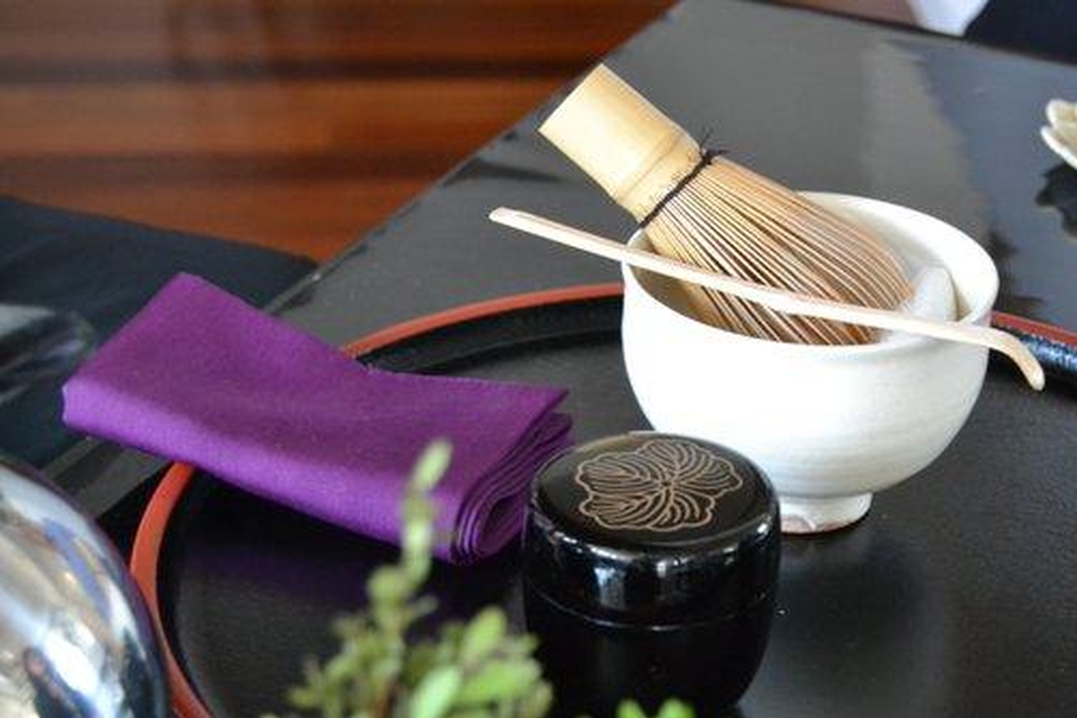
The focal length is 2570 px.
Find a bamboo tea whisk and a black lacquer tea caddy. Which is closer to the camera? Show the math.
Bamboo tea whisk: pixel (726, 217), depth ≈ 80.6 cm
Black lacquer tea caddy: pixel (651, 571), depth ≈ 68.3 cm
Comparison: 68.3 < 80.6
Answer: black lacquer tea caddy
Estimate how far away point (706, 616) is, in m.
0.694
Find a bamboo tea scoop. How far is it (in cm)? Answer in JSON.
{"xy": [775, 294], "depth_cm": 77.1}
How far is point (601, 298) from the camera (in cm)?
94.1
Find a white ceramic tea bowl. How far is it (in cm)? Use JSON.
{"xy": [816, 386], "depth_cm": 75.4}
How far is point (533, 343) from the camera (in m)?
0.929
